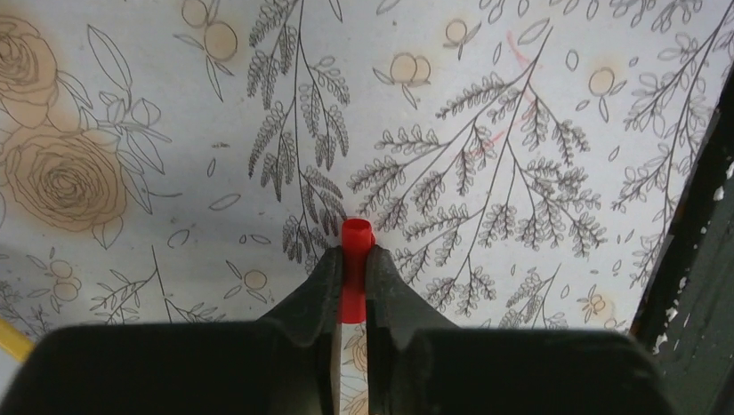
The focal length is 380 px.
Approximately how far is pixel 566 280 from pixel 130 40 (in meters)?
0.186

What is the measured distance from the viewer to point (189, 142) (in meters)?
0.134

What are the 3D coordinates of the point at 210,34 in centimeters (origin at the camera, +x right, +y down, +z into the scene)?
(-5.0, -5.6, 12.2)

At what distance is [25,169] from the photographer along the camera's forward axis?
135 millimetres

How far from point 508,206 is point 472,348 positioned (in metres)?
0.125

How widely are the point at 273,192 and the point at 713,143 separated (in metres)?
0.166

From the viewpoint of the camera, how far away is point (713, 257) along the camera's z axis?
0.524 feet

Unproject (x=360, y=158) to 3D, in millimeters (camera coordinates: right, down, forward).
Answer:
(-2, -18, 139)

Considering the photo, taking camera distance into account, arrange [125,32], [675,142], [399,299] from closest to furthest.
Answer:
[399,299], [125,32], [675,142]

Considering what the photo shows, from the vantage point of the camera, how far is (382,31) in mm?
124

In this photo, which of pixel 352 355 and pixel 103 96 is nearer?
pixel 103 96

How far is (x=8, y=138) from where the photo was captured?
13.1 centimetres

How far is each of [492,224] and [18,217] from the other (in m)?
0.180

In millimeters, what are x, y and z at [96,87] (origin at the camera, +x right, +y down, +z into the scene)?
(-90, -40, 126)

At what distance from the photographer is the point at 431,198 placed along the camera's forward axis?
14.6cm

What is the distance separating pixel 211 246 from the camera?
0.149 meters

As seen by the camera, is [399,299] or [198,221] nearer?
[399,299]

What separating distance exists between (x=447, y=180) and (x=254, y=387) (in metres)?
0.122

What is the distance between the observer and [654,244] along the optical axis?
158 mm

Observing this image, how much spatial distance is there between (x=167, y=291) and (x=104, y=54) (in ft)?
0.297

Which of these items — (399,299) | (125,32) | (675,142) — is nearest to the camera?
(399,299)

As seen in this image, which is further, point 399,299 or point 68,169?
point 68,169

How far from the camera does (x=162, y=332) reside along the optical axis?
3.3 centimetres
